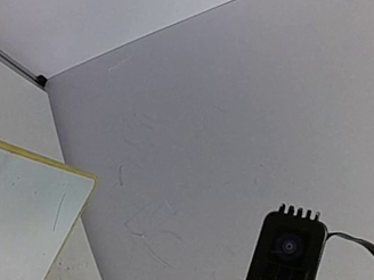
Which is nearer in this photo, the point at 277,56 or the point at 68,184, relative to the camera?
the point at 68,184

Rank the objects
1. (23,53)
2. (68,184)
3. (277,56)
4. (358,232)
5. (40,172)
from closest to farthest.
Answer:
(40,172), (68,184), (358,232), (23,53), (277,56)

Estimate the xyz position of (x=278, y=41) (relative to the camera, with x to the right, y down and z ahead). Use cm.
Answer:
(21.8, -23.3, 88.4)

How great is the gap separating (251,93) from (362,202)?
0.35 metres

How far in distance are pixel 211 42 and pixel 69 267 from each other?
1.954ft

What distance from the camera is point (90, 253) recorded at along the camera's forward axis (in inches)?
31.05

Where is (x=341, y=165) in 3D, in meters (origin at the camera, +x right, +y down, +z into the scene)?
(0.333, 0.060, 0.794)

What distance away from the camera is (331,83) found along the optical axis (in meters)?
0.84

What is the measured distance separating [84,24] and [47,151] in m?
0.29

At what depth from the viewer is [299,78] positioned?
33.70 inches

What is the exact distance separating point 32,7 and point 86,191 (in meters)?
0.42

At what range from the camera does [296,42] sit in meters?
0.88

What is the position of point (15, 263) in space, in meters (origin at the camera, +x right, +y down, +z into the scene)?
(-0.188, 0.139, 0.386)

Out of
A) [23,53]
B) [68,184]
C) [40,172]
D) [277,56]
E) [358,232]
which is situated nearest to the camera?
[40,172]

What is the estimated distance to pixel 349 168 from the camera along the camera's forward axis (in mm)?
790

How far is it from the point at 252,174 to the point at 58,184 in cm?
50.7

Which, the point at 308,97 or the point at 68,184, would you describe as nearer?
the point at 68,184

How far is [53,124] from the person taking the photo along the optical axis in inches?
34.62

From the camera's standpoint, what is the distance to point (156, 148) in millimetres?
875

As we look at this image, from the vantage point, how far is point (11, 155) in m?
0.30

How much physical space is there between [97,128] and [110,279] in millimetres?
354

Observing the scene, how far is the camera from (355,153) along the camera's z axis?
79.4cm

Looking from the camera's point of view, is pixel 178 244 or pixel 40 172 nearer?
pixel 40 172
